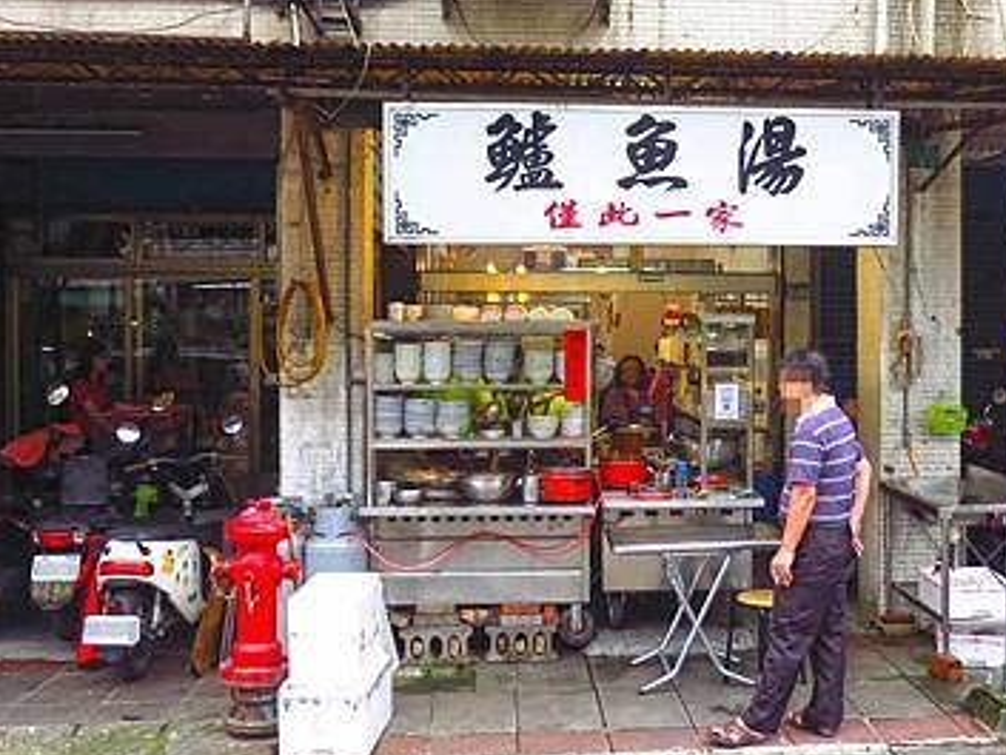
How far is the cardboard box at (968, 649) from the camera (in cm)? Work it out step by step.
Opposite edges: (939, 645), (1005, 646)
True size ≈ 38.5 cm
Size in the image = √((1005 − 939)² + (646 − 645)²) = 66 px
Focal length ≈ 1360 px
Depth = focal length × true size / size in the image = 1360 × 38.5 / 66 = 793.3 cm
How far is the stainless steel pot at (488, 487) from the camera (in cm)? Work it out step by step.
Opposite edges: (461, 486), (514, 486)
True size ≈ 33.8 cm
Size in the image = 514 − 461 = 53 px
Depth = focal length × true size / size in the image = 1360 × 33.8 / 53 = 867.3 cm
